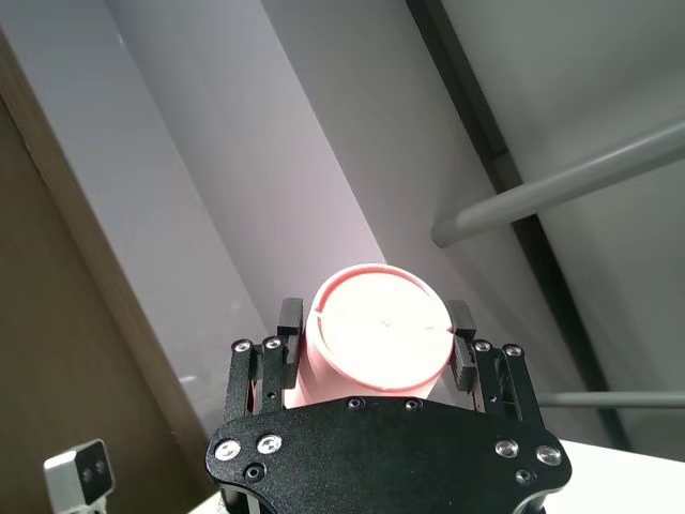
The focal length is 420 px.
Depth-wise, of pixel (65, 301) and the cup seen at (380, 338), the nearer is the cup seen at (380, 338).
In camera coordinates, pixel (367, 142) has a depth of 0.704m.
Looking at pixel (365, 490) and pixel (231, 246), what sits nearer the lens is pixel (365, 490).
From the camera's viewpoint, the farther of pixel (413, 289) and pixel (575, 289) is pixel (575, 289).
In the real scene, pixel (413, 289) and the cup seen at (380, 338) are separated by 0.027m, point to point.
